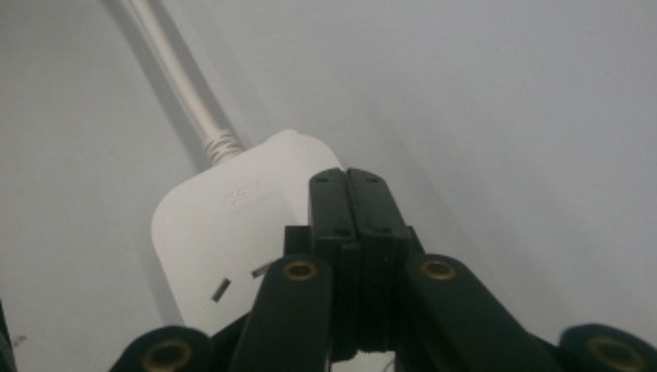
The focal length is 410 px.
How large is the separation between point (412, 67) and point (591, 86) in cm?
8.1

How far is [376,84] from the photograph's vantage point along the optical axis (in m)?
0.191

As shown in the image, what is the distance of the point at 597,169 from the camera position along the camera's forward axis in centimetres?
18.2

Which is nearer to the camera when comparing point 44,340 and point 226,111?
point 44,340

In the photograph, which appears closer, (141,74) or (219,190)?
(219,190)

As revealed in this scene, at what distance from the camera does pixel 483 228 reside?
171 mm

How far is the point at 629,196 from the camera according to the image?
0.178m

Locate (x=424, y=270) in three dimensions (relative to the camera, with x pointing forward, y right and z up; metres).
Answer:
(0.067, 0.015, -0.013)

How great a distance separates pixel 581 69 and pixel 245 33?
159 mm

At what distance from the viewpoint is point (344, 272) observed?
0.071m

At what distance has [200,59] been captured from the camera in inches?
7.54

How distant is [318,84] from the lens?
19.0 cm

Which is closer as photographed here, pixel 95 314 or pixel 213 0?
pixel 95 314

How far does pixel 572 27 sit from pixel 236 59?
16.4 centimetres

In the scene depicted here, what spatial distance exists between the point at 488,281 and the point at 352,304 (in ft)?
0.361

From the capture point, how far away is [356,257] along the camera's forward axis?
7.1cm

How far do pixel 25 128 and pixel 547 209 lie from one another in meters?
0.229

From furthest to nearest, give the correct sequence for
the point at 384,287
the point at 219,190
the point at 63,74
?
the point at 63,74, the point at 219,190, the point at 384,287

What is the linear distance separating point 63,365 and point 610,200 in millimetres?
223

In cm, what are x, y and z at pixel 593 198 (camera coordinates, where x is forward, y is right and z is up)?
(17.7, 10.9, -0.5)

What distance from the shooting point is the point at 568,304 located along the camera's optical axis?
0.162 meters

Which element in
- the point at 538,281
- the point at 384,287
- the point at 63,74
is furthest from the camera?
the point at 63,74

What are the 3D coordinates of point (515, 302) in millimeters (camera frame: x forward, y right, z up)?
(162, 70, -44)
